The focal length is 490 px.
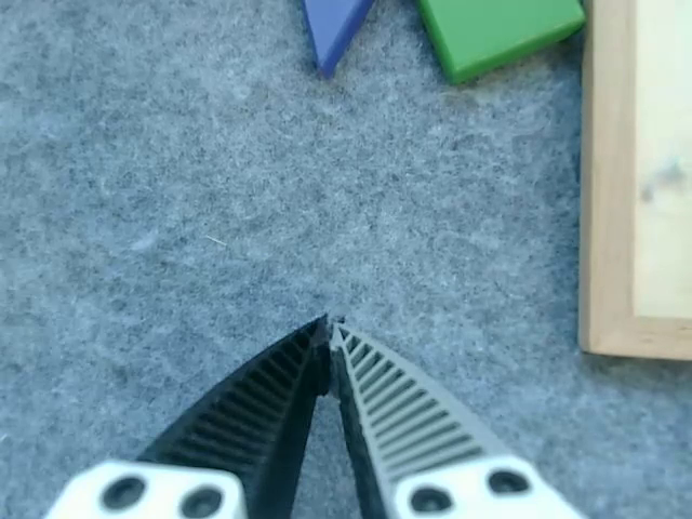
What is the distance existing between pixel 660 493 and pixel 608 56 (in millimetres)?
107

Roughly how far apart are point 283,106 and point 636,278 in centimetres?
10.2

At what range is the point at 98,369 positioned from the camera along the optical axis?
0.14m

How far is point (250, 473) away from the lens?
0.264ft

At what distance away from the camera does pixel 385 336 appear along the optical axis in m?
0.13

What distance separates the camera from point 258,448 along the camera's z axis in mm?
86

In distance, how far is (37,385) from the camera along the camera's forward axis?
5.59 inches

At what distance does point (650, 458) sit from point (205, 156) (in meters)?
0.14

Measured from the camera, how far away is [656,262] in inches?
4.68

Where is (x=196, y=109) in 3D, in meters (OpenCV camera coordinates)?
(-0.043, -0.043, 0.141)

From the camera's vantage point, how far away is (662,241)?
12.0 cm

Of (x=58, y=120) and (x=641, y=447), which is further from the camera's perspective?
(x=58, y=120)

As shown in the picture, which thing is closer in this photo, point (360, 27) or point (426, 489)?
point (426, 489)

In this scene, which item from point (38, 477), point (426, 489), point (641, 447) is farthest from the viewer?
point (38, 477)

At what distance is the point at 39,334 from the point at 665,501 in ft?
0.57

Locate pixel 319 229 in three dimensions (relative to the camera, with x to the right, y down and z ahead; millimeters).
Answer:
(-7, -9, 134)

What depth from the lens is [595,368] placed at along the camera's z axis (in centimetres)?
12.2

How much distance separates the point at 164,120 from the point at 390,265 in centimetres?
7.8

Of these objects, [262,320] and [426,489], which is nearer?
[426,489]

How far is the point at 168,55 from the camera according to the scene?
14.3cm

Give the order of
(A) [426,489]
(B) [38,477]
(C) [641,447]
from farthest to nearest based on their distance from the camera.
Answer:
(B) [38,477], (C) [641,447], (A) [426,489]

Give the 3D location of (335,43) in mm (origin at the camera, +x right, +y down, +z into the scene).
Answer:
(-3, -58, 130)
